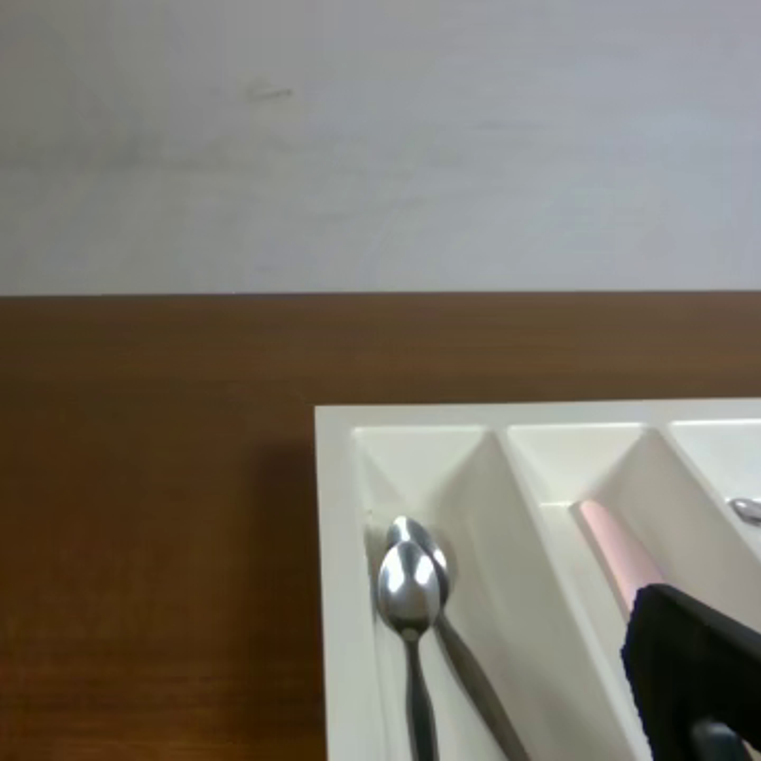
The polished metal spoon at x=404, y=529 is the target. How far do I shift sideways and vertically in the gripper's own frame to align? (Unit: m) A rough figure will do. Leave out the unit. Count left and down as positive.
[-0.04, 0.13]
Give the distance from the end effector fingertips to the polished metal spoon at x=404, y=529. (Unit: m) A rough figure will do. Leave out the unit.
0.22
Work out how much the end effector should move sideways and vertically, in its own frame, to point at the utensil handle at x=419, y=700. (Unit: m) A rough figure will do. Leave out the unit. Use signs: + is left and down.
[-0.04, 0.16]
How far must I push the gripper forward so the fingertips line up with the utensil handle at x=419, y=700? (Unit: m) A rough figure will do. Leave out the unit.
0.11
